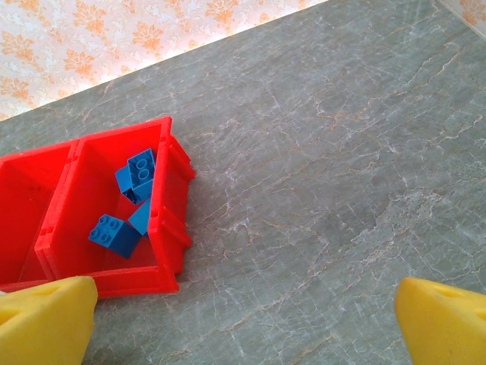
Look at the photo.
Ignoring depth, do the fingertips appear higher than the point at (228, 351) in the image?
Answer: Yes
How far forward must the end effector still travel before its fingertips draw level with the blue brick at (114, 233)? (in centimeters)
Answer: 19.0 cm
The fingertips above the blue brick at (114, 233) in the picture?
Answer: No
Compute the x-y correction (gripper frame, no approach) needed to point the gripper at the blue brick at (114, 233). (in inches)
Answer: Left by 5.5 in, then down by 4.6 in
